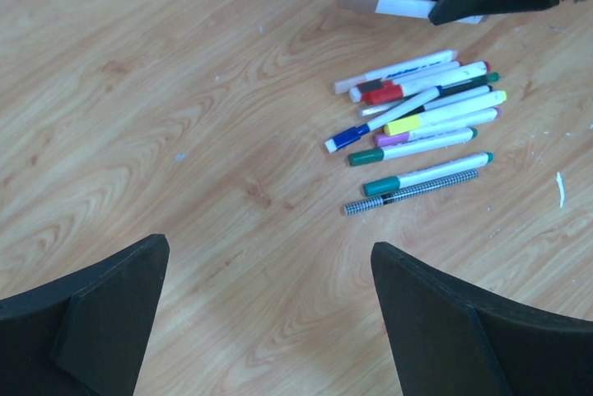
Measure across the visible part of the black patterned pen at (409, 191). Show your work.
Real span: about 12.9 cm
Opposite edges: (344, 210), (478, 173)
Apparent span = sqrt((478 - 344)^2 + (210 - 173)^2) = 139 px
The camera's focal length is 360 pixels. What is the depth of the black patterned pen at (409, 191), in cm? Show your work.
Distance from the camera = focal length * real span / apparent span = 360 * 12.9 / 139 = 33.4 cm
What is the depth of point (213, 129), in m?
0.334
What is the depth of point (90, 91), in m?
0.334
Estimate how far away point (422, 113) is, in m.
0.322
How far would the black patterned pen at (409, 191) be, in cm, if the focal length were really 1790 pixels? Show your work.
Distance from the camera = focal length * real span / apparent span = 1790 * 12.9 / 139 = 166.1 cm
